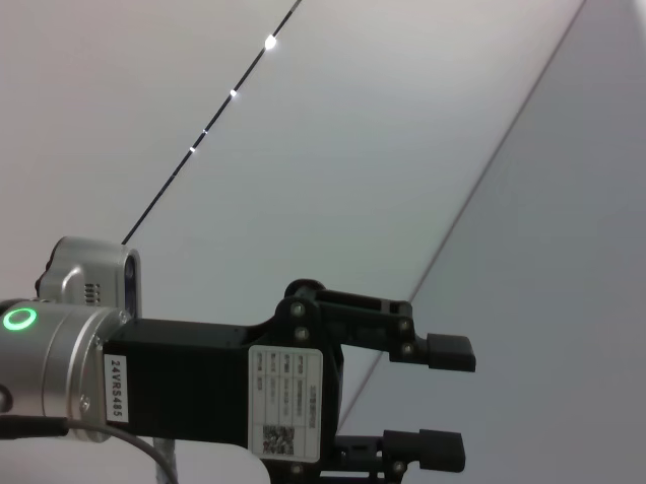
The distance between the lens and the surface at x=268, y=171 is 77 centimeters.
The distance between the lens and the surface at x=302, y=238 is 79 centimeters.
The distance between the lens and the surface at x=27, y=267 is 67 centimeters.
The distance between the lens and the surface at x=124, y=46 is 71 centimeters.
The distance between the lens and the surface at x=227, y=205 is 75 centimeters.
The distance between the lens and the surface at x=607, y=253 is 64 centimeters.
